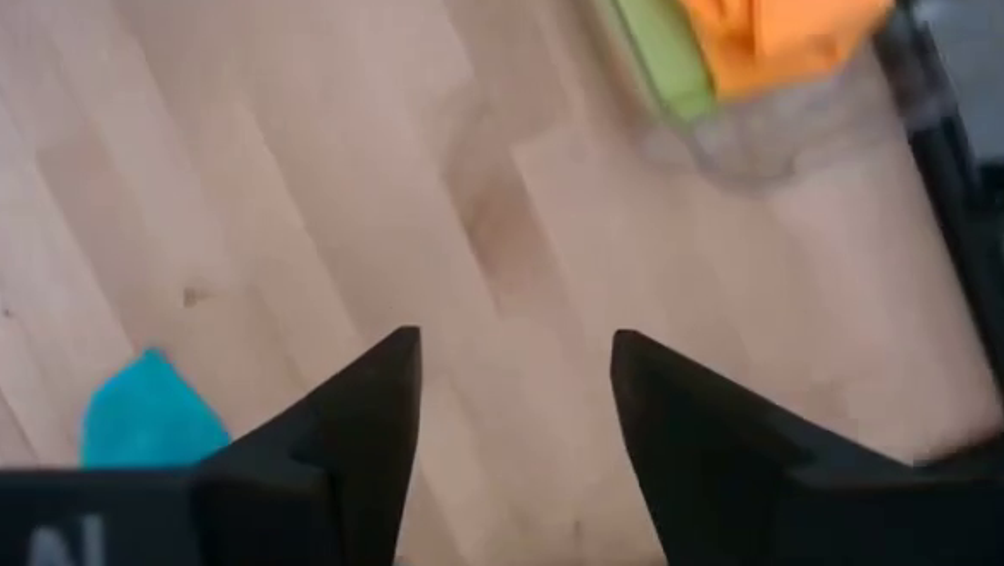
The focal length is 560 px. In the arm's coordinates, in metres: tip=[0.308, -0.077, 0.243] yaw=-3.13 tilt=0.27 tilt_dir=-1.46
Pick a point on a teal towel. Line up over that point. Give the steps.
Teal towel: pixel (143, 415)
Spot straight below the gripper: (504, 254)
Gap right in the picture ≈ -0.237 m
Gap up in the picture ≈ -0.105 m
Picture right, in the arm's axes = (cos(yaw), sin(yaw)) = (cos(-3.13), sin(-3.13)) = (-1.000, -0.012)
Picture up, in the arm's axes = (-sin(yaw), cos(yaw)) = (0.012, -1.000)
Move = gap right * picture right + gap up * picture up = -0.237 * (-1.000, -0.012) + (-0.105) * (0.012, -1.000) = (0.236, 0.108) m
Target = tip + move = (0.308, -0.077) + (0.236, 0.108) = (0.544, 0.031) m
Distance to move = sqrt(0.236^2 + 0.108^2) = 0.260 m
Lined up already (within 0.02 m)? 0.260 >= 0.02, so no
